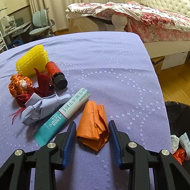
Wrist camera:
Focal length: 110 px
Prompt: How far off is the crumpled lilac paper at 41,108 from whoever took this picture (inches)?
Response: 4.8

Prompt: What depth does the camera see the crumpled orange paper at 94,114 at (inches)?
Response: 4.6

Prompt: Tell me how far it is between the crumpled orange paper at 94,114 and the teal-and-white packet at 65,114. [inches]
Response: 1.4

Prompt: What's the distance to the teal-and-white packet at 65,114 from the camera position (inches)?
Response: 5.1

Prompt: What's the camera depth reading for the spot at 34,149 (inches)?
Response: 4.3

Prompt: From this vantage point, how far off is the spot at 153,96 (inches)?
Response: 5.6

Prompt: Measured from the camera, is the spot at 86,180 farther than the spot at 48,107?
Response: No

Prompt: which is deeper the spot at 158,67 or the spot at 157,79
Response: spot at 158,67

